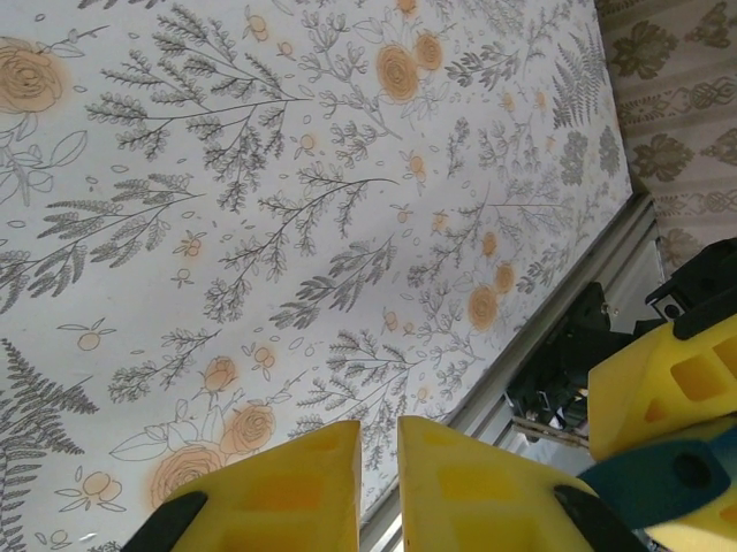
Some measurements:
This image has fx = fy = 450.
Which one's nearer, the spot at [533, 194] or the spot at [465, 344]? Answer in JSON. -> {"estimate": "spot at [465, 344]"}
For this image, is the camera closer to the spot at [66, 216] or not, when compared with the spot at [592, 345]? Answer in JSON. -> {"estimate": true}
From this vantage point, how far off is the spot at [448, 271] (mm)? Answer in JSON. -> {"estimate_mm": 361}
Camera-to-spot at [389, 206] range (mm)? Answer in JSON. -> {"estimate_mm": 319}
